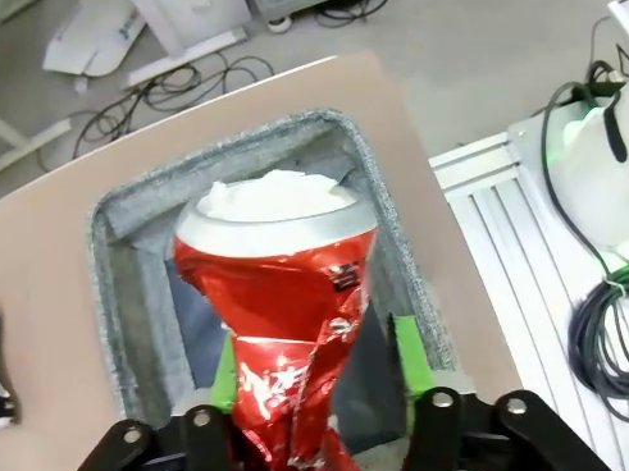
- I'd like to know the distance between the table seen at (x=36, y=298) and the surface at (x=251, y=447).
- Around 41.2 centimeters
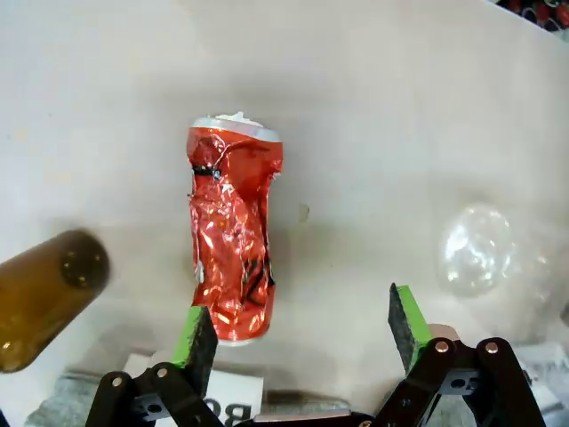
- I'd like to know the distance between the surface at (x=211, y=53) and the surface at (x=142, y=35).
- Around 5.4 centimeters
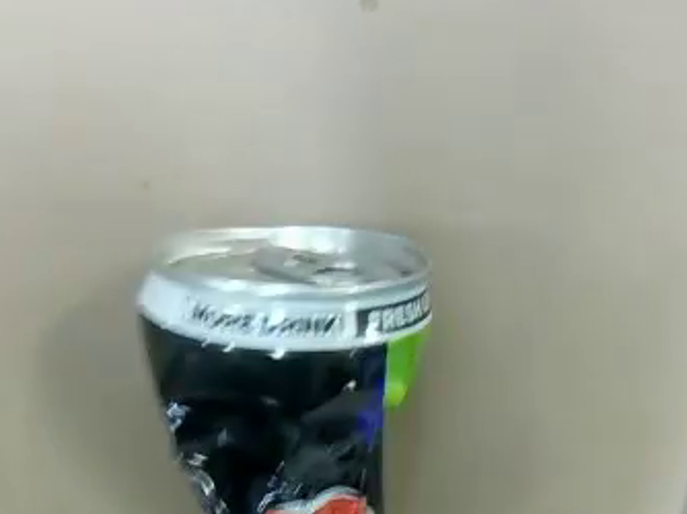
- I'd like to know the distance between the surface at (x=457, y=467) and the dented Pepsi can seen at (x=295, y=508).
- Around 6.8 centimeters
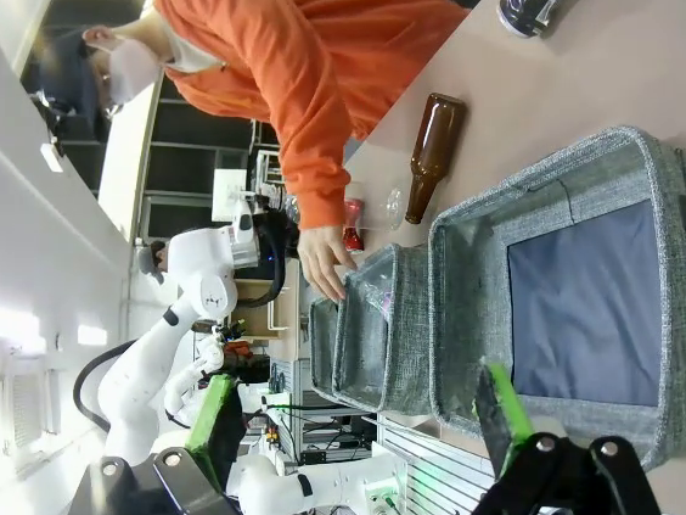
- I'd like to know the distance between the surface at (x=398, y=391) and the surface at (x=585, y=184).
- Around 31.4 centimeters
